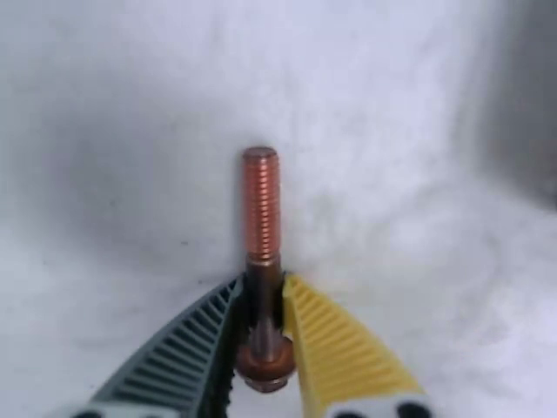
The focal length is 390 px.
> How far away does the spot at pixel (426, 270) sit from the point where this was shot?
4.6in.
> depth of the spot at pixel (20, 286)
5.1in.
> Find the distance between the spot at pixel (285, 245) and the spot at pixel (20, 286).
3.5in.
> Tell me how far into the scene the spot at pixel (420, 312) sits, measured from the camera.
4.9in.
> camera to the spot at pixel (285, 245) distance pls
4.5in.
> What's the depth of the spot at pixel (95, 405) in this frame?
3.0in.
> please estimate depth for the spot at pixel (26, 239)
4.6in.
